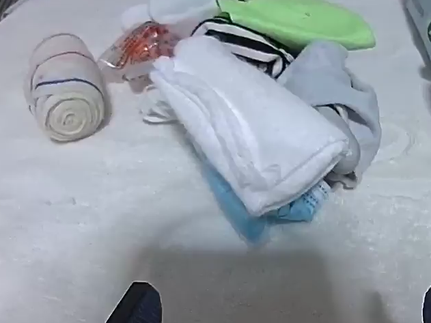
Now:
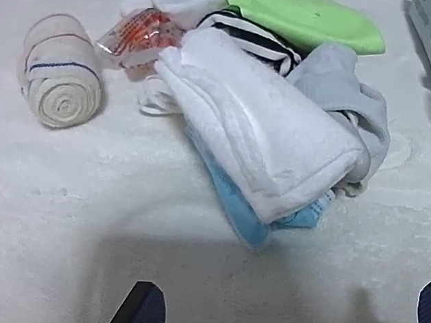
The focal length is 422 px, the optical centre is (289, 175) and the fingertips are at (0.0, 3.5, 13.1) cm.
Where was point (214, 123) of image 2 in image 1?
[205, 125]
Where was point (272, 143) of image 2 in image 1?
[259, 140]
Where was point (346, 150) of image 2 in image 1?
[331, 142]
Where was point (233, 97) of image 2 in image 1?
[221, 99]
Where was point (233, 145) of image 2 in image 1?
[223, 145]
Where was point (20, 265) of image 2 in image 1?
[30, 272]
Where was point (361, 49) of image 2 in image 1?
[351, 44]
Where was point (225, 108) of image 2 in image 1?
[214, 110]
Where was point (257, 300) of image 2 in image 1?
[253, 293]
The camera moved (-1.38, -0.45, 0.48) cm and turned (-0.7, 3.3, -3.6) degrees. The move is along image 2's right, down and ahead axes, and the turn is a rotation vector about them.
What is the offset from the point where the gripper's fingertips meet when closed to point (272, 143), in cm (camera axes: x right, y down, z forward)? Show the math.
Same point in image 1: (259, 140)
Lens distortion: small
Corrected for the turn = (259, 140) rotated by (0.7, -3.3, 3.6) degrees = (237, 132)
Shift in x = 237 - 272 = -35 px
Pixels from centre = 237 - 289 = -52 px
Depth = (focal length * move right - pixels from centre * move ahead) / shift = (422 * (-1.38) - (-52) * 0.48) / (-35) = (-582.36 - (-24.96)) / (-35) = -557.4 / (-35) = 15.9 cm
Right of the camera = (x - centre x) * depth / focal length = (272 - 289) * 15.9 / 422 = -0.6 cm
Down from the camera = (y - centre y) * depth / focal length = (143 - 175) * 15.9 / 422 = -1.2 cm
Offset = (right, down, depth) - fingertips = (-0.6, -1.2, 15.9) - (0.0, 3.5, 13.1) = (-0.6, -4.7, 2.8) cm
Would the fingertips close on that exact spot? no
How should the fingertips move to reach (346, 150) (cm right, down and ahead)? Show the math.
Same point in image 1: (331, 142)
Lens distortion: small
Corrected for the turn = (331, 142) rotated by (0.7, -3.3, 3.6) degrees = (309, 139)
Shift in x = 309 - 346 = -37 px
Pixels from centre = 309 - 289 = 20 px
Depth = (focal length * move right - pixels from centre * move ahead) / shift = (422 * (-1.38) - 20 * 0.48) / (-37) = (-582.36 - 9.6) / (-37) = -591.96 / (-37) = 16.0 cm
Right of the camera = (x - centre x) * depth / focal length = (346 - 289) * 16.0 / 422 = 2.2 cm
Down from the camera = (y - centre y) * depth / focal length = (150 - 175) * 16.0 / 422 = -0.9 cm
Offset = (right, down, depth) - fingertips = (2.2, -0.9, 16.0) - (0.0, 3.5, 13.1) = (2.2, -4.4, 2.9) cm
Would the fingertips close on that exact spot? no
